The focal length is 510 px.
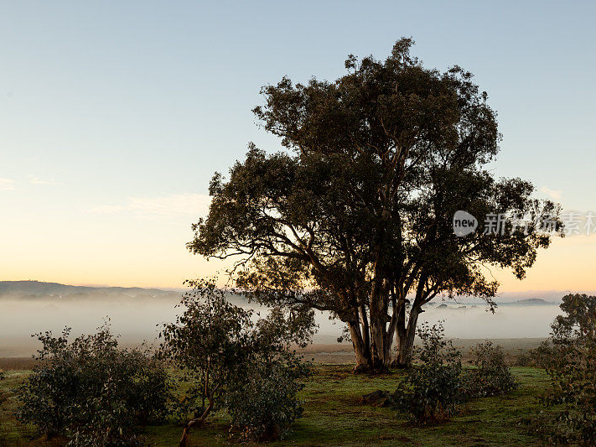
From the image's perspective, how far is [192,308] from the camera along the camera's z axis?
16506mm

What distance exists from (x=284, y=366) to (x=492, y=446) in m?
7.53

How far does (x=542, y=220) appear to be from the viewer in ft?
118

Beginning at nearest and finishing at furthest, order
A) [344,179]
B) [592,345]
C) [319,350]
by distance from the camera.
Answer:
[592,345] → [344,179] → [319,350]

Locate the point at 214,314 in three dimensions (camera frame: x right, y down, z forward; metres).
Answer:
(-2.69, 2.91, 16.51)

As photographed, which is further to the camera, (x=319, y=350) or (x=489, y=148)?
(x=319, y=350)

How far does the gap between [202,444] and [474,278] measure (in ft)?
80.4

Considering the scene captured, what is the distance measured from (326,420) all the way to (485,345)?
1087 centimetres

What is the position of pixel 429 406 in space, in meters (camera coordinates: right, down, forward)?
(4.91, 6.81, 19.09)

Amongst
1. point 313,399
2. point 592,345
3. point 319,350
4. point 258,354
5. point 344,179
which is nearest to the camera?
point 592,345

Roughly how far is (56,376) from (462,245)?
25823 mm

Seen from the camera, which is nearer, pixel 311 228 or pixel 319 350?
pixel 311 228

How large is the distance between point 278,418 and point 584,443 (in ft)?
30.8

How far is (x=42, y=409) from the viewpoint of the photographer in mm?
18507

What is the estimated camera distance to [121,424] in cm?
1677

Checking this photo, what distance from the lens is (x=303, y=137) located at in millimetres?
38184

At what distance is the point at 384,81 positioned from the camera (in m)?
36.7

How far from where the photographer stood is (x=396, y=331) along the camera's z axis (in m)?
38.9

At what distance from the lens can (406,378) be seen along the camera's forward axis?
18990 mm

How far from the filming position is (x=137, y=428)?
1988cm

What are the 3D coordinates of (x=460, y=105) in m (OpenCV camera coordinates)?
(12.25, -8.90, 38.53)

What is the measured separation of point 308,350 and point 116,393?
60.7 metres

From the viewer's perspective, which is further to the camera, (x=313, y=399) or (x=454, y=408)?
(x=313, y=399)
